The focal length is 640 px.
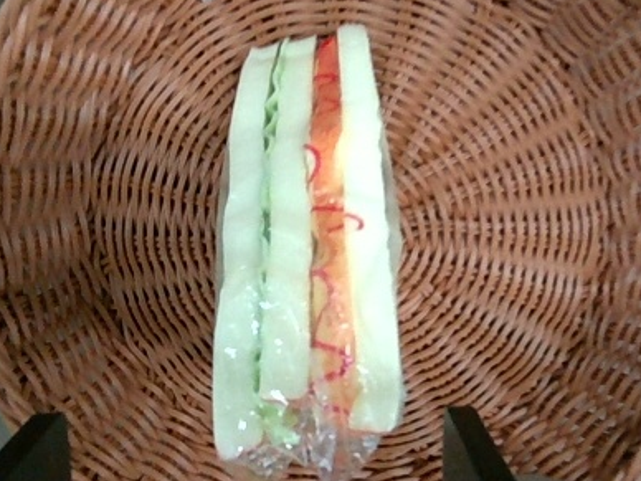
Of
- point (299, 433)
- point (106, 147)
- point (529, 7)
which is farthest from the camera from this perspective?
point (106, 147)

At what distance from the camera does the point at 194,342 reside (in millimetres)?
282

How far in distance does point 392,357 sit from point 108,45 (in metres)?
0.163

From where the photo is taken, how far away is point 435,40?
9.81 inches

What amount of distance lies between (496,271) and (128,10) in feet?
0.585

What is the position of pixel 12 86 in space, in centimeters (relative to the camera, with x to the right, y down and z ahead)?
(-11.0, -5.5, 23.0)

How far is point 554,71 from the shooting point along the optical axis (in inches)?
9.84

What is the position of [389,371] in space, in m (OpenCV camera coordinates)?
(0.019, 0.035, 0.175)

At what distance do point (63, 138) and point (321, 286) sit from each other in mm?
135

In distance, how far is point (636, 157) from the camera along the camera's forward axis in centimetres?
24.1

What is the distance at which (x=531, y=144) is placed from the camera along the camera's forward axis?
25.4 cm

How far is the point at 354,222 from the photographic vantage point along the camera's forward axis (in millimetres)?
192

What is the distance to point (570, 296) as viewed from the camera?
0.268 m

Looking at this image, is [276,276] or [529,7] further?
[529,7]

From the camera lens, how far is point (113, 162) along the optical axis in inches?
10.64

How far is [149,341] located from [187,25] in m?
0.136

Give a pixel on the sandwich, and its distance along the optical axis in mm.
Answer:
[308,273], 184 mm

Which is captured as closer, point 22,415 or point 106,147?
point 22,415
